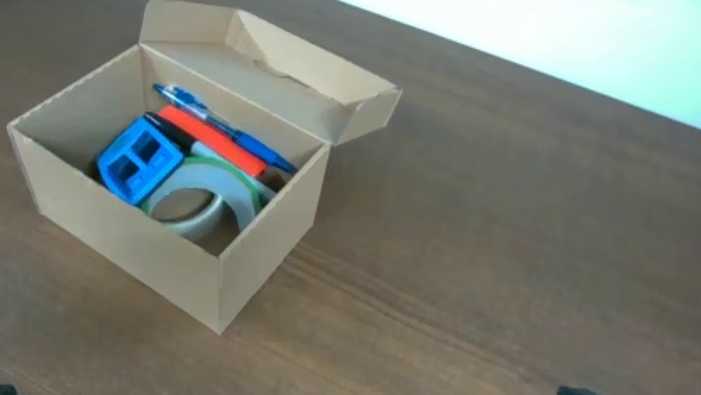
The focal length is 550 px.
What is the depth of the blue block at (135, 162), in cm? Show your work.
True span ≈ 5.6 cm
Endpoints: (110, 189), (163, 135)
Span in pixels = √((163 − 110)² + (189 − 135)²) = 76 px
Distance = focal length × true span ÷ span in pixels = 550 × 5.6 ÷ 76 = 40.5 cm
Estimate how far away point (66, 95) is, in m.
0.417
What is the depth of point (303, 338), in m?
0.422
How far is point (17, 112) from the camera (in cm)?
53.9
